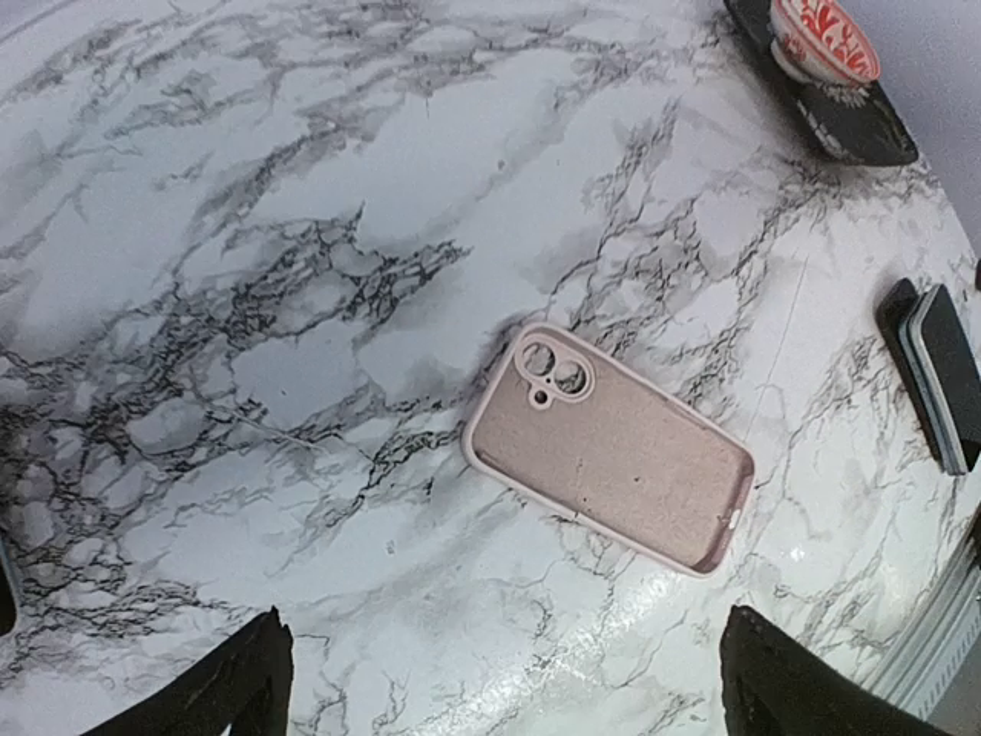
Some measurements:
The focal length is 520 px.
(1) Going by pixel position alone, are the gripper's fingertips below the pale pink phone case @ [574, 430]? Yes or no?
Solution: yes
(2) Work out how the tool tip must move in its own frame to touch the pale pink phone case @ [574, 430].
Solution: right 3.4 centimeters / down 3.6 centimeters / forward 14.8 centimeters
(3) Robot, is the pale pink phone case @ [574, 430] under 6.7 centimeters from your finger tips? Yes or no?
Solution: no
